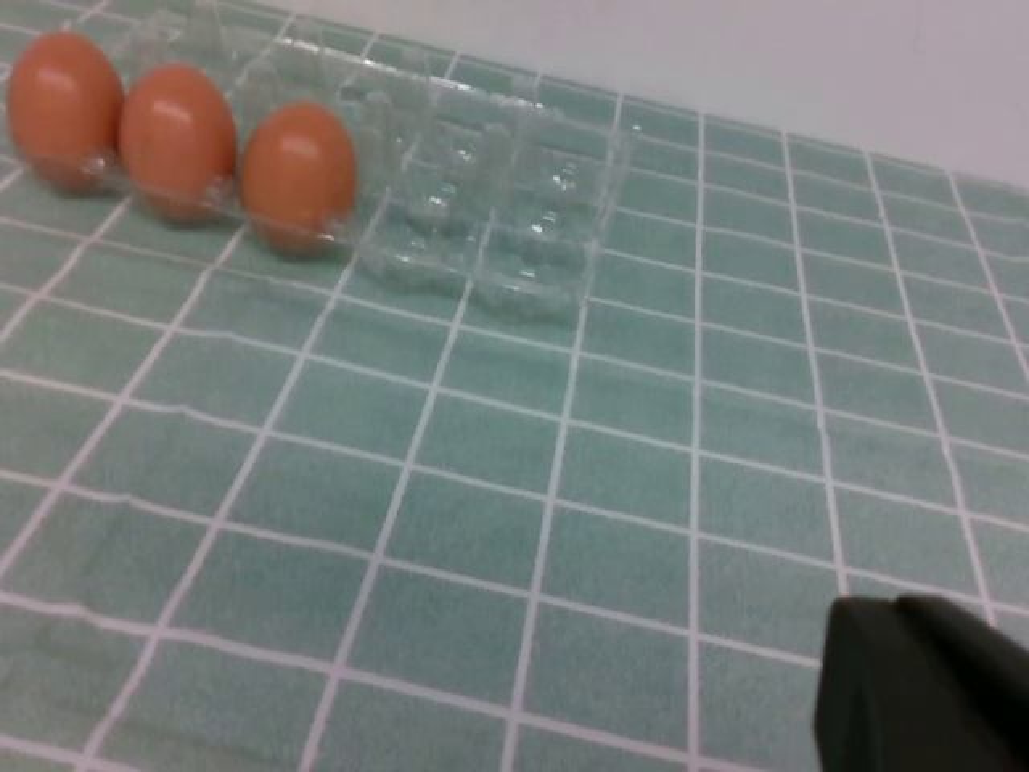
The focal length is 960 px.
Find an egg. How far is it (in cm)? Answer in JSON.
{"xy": [66, 95], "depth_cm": 35.2}
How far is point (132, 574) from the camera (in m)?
0.249
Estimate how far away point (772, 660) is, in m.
0.273
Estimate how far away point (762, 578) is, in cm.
29.3
